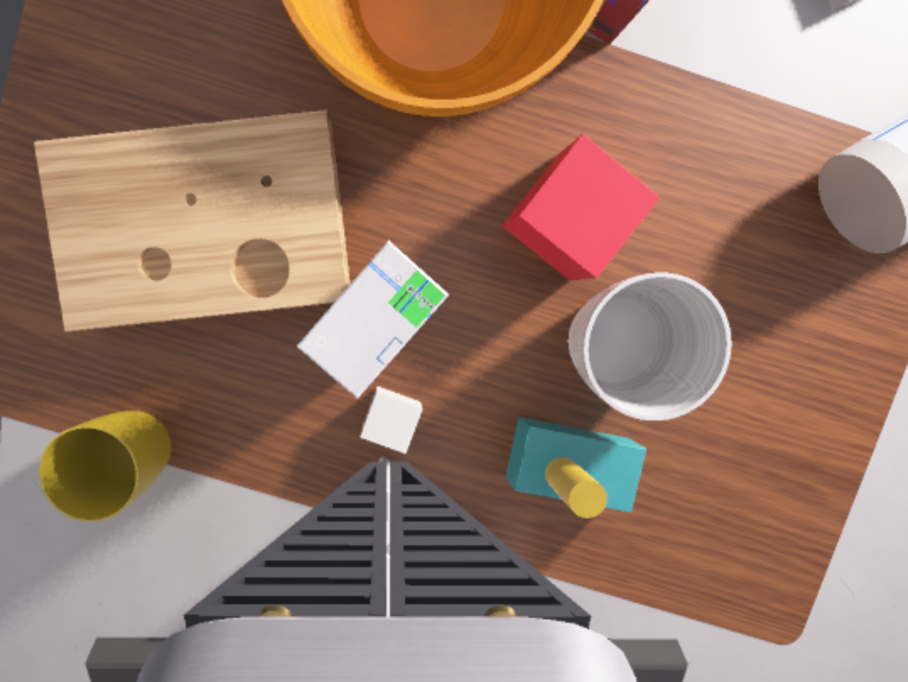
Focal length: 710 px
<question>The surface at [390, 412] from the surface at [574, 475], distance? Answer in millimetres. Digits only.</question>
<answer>104</answer>
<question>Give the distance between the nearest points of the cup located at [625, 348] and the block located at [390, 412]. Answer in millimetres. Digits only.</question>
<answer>86</answer>
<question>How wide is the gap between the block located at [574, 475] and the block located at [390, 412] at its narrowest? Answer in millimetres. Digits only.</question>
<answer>60</answer>
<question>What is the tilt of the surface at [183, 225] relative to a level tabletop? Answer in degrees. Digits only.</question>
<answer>0</answer>
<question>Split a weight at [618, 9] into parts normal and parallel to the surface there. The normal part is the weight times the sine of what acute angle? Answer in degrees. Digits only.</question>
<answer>0</answer>
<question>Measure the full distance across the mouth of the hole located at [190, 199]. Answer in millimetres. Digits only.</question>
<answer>6</answer>
